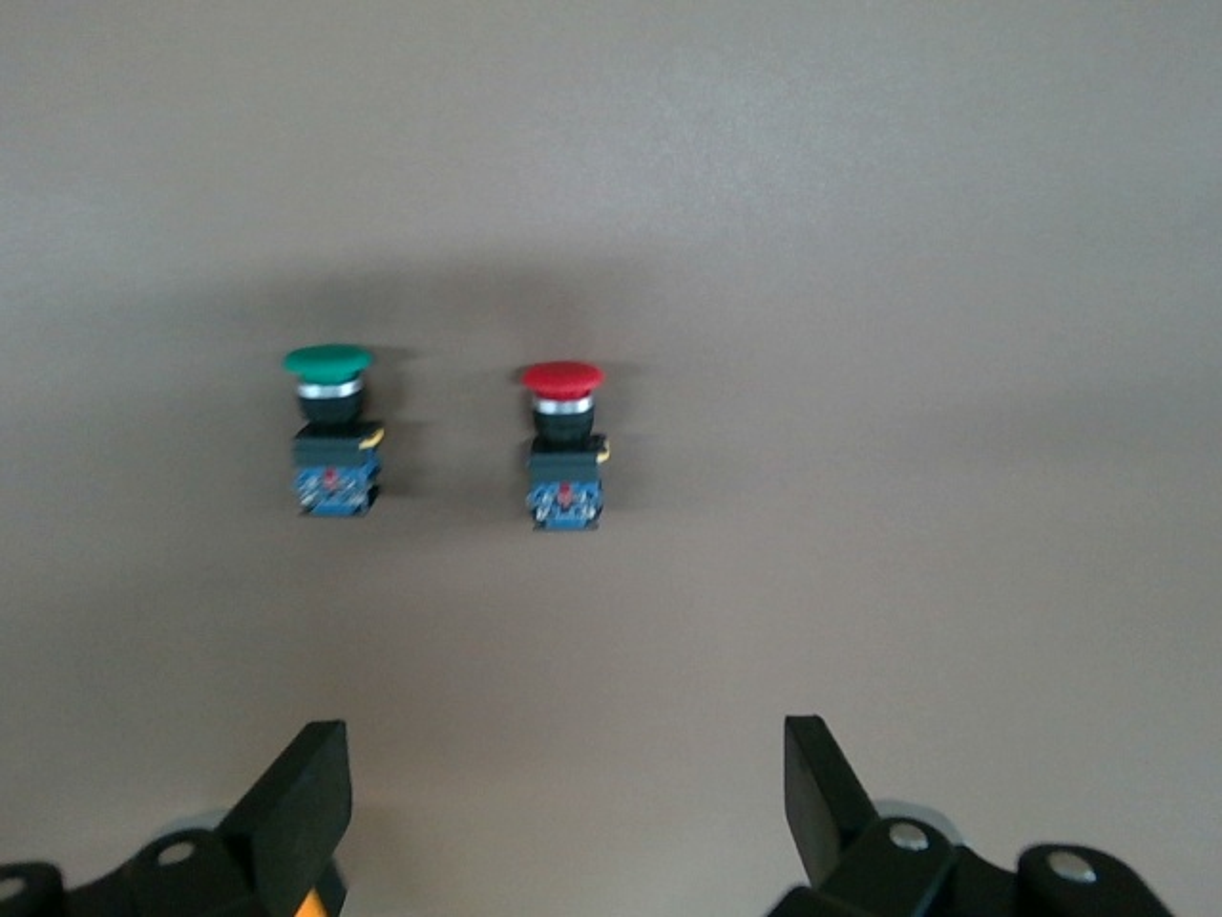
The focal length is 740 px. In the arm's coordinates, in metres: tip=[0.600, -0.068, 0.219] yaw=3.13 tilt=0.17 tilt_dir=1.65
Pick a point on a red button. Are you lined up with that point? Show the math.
Red button: at (566, 446)
Going straight down, the gripper lands at: (581, 467)
Error right in the image ≈ -0.007 m
Error up in the image ≈ 0.009 m
Image right, in the arm's axes = (cos(yaw), sin(yaw)) = (cos(3.13), sin(3.13)) = (-1.000, 0.012)
Image up, in the arm's axes = (-sin(yaw), cos(yaw)) = (-0.012, -1.000)
Move = error right · image right + error up · image up = -0.007 · (-1.000, 0.012) + 0.009 · (-0.012, -1.000) = (0.007, -0.009) m
Goal = tip + move = (0.600, -0.068) + (0.007, -0.009) = (0.607, -0.077) m
Length of the move = √(0.007² + (-0.009)²) = 0.011 m
Lined up (within 0.02 m)? 0.011 < 0.02, so yes
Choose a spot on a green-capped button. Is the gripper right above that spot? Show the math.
Green-capped button: at (333, 430)
Going straight down, the gripper lands at: (581, 467)
Error right in the image ≈ -0.119 m
Error up in the image ≈ 0.019 m
Image right, in the arm's axes = (cos(yaw), sin(yaw)) = (cos(3.13), sin(3.13)) = (-1.000, 0.012)
Image up, in the arm's axes = (-sin(yaw), cos(yaw)) = (-0.012, -1.000)
Move = error right · image right + error up · image up = -0.119 · (-1.000, 0.012) + 0.019 · (-0.012, -1.000) = (0.119, -0.020) m
Goal = tip + move = (0.600, -0.068) + (0.119, -0.020) = (0.719, -0.088) m
Length of the move = √(0.119² + (-0.020)²) = 0.121 m
Lined up (within 0.02 m)? 0.121 ≥ 0.02, so no
